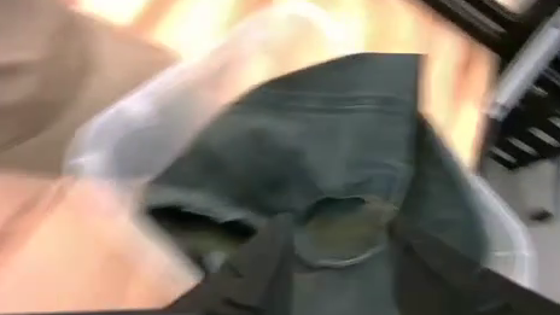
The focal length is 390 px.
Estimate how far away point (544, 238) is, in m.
1.514
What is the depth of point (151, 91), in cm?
31.9
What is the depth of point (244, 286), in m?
0.066
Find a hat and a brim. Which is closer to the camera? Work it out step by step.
Hat: pixel (29, 65), depth ≈ 25.8 cm
Brim: pixel (128, 59), depth ≈ 31.9 cm
Compare the depths: 25.8 < 31.9
Closer: hat
